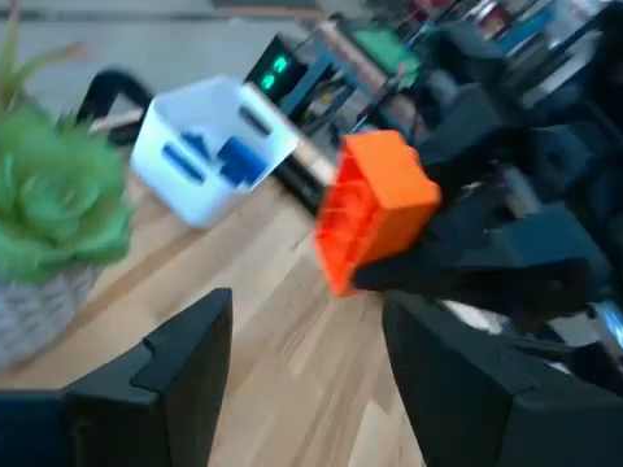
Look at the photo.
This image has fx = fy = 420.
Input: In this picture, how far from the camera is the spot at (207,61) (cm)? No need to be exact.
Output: 278 centimeters
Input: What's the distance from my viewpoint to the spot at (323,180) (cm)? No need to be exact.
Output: 72 centimeters
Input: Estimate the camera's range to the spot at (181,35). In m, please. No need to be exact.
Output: 2.79 meters
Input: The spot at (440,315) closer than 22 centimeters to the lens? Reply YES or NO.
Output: YES
